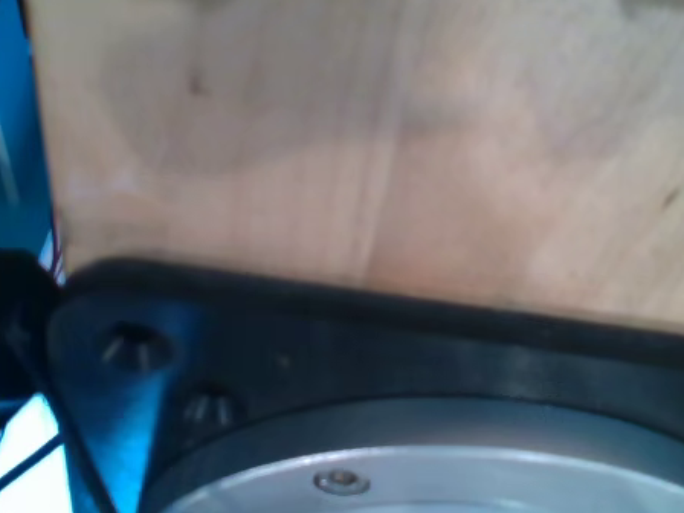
From the look of it, the point at <306, 477> is fourteen centimetres from the camera.
In this image, the depth of the point at <608, 139> is roughly ten centimetres.
Relative to the camera, the point at <161, 458> is deeper than the point at <246, 214> by four centimetres.
The distance between the lens and the point at <167, 390> is thirteen centimetres.
